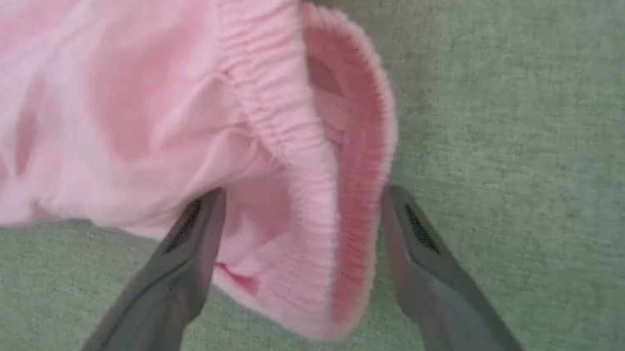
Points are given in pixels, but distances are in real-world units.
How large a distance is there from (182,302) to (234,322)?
6.0cm

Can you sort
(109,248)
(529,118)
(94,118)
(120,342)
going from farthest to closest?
1. (109,248)
2. (529,118)
3. (94,118)
4. (120,342)

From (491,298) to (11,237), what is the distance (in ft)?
0.570

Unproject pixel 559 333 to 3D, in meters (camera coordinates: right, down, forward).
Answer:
(0.063, 0.041, 0.109)

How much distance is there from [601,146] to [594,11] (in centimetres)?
3.7

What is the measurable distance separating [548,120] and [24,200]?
15.0cm

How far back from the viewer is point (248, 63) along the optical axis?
0.279ft

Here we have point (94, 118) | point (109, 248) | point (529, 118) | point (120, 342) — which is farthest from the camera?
point (109, 248)

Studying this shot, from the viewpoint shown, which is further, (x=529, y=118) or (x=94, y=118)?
(x=529, y=118)

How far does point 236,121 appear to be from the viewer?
93mm

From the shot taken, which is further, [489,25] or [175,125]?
[489,25]

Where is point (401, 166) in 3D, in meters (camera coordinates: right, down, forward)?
(0.026, -0.003, 0.120)

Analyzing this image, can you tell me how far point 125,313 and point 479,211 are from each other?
0.297 ft

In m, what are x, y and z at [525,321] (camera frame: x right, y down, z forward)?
(0.056, 0.038, 0.111)

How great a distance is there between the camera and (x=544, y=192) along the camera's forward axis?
0.363 feet

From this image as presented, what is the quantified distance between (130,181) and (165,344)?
3.8 centimetres

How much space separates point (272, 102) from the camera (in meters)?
0.086

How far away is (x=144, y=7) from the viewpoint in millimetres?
90

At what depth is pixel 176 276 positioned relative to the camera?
76 millimetres

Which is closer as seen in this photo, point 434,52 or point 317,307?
point 317,307

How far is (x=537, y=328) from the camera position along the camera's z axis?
11.1 cm

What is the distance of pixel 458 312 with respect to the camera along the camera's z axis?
0.071 meters

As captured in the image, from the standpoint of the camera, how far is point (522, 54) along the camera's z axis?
0.113m
